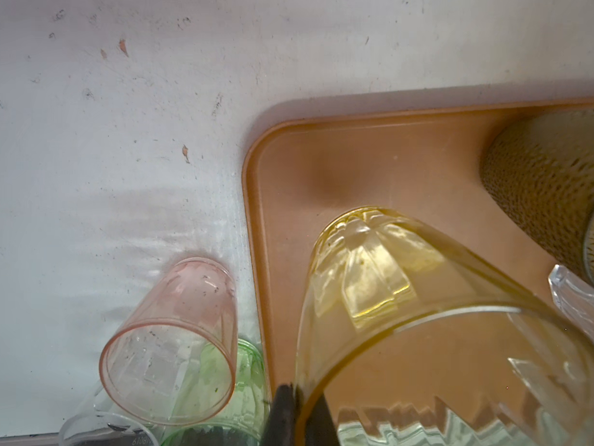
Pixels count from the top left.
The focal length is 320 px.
What's the z-distance of the surface at (213, 293) from the camera?
A: 95 millimeters
B: 199 millimeters
C: 45 millimeters
D: 418 millimeters
=> B: 199 millimeters
The surface at (384, 159) — depth?
A: 211 millimeters
B: 365 millimeters
=> A: 211 millimeters
From this vantage point, how far off is the surface at (34, 336)?
A: 379 millimeters
B: 260 millimeters
=> B: 260 millimeters
Camera distance of the surface at (39, 234)?
A: 506 millimeters
B: 226 millimeters
C: 338 millimeters
=> B: 226 millimeters
I want to know how far the surface at (243, 425) is from the surface at (34, 336).
A: 190 millimeters
B: 111 millimeters
=> A: 190 millimeters
Depth reading at the surface at (248, 361)?
A: 253 millimeters
B: 175 millimeters
C: 532 millimeters
D: 367 millimeters
=> A: 253 millimeters
What is the distance between the surface at (248, 361) and the surface at (347, 97), measured point to point?
A: 194 millimeters
B: 400 millimeters
=> A: 194 millimeters
